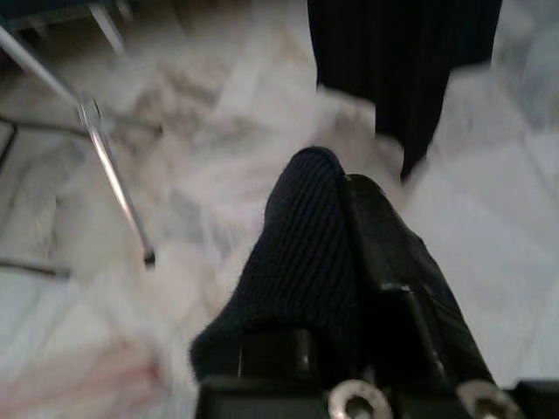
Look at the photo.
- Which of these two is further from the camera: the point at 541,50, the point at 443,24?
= point at 541,50
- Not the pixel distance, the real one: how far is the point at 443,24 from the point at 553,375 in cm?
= 62.3
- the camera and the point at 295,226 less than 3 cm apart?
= No.
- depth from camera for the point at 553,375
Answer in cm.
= 62.0
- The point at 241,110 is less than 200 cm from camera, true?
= Yes.
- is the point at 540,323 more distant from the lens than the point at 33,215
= No.
